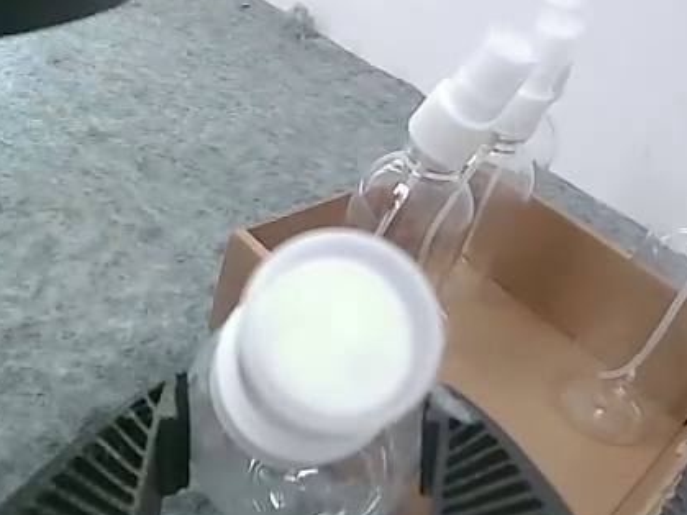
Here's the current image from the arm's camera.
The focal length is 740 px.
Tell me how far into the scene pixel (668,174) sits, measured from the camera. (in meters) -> 0.479 m
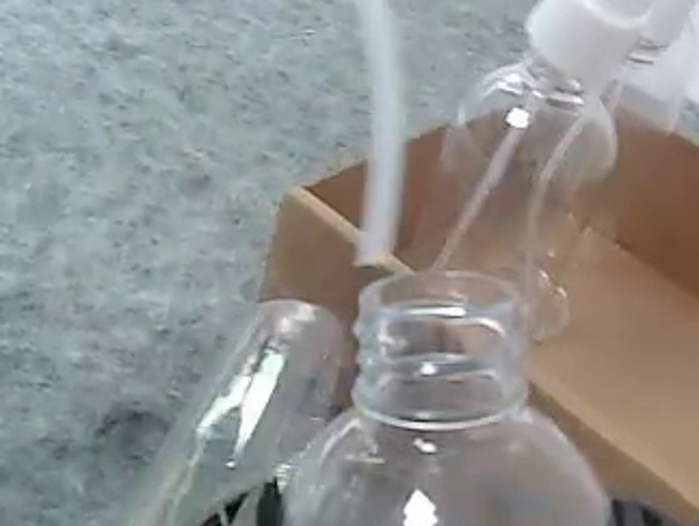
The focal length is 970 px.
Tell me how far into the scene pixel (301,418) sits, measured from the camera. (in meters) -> 0.254 m
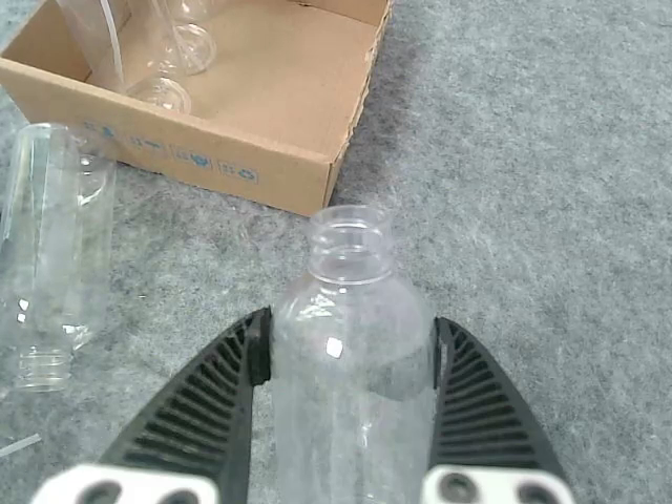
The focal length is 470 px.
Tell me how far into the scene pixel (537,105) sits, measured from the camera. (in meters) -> 0.296 m
